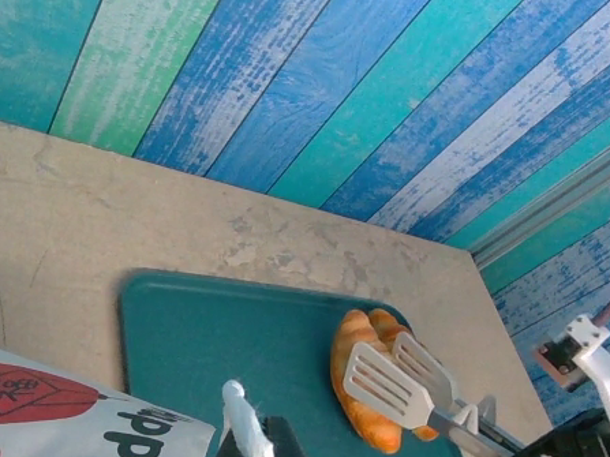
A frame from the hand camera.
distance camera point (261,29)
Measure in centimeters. approx. 52.8 centimeters
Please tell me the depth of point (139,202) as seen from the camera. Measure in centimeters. approx. 53.9 centimeters
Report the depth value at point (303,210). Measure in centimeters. approx. 71.2 centimeters
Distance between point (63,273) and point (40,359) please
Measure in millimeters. approx. 83 millimeters
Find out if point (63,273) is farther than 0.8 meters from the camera no
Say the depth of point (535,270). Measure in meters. approx. 0.915 meters
